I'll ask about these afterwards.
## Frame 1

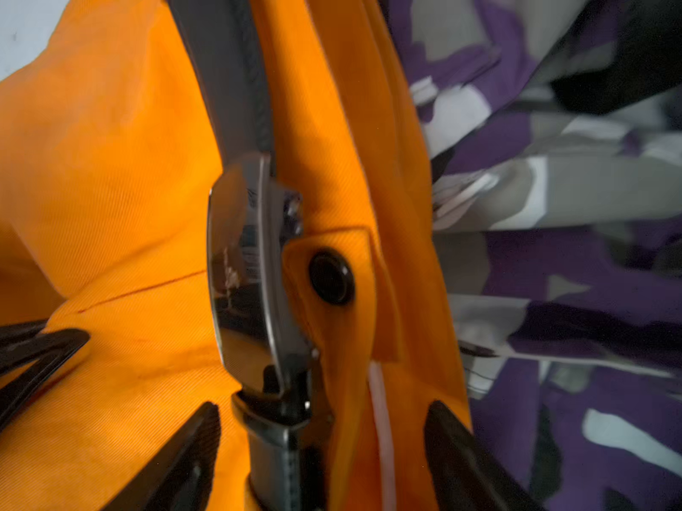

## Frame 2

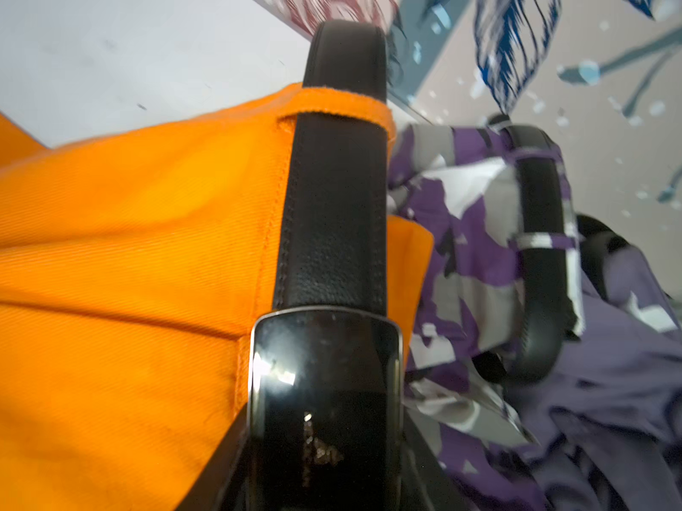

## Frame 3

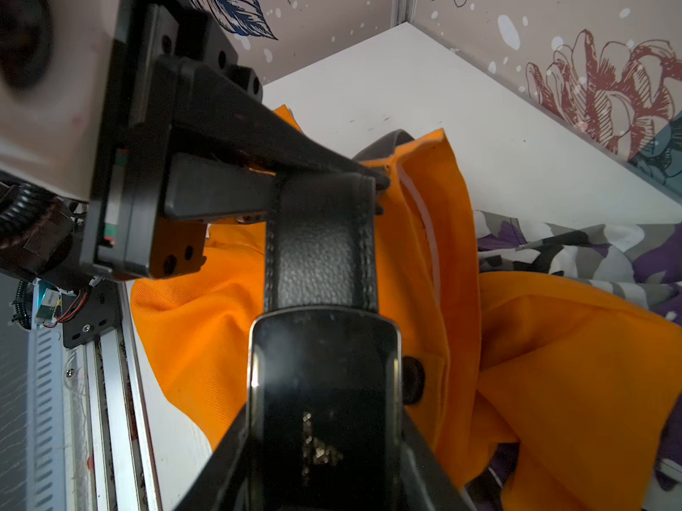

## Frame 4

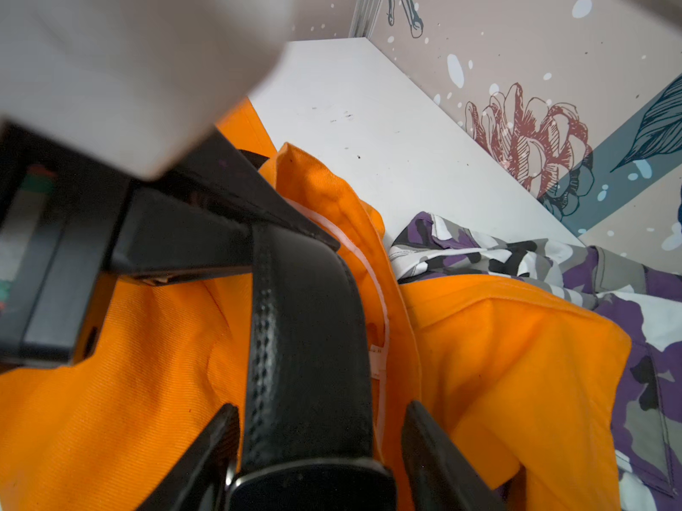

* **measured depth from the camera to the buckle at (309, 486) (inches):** 2.6
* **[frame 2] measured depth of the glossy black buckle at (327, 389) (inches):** 2.9
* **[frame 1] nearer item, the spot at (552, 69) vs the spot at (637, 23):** spot at (637, 23)
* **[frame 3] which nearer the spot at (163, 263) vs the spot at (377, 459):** spot at (377, 459)
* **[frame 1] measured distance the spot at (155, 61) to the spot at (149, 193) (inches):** 2.0
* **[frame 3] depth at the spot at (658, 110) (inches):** 16.6
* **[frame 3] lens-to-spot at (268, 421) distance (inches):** 2.9
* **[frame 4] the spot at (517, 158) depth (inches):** 22.1
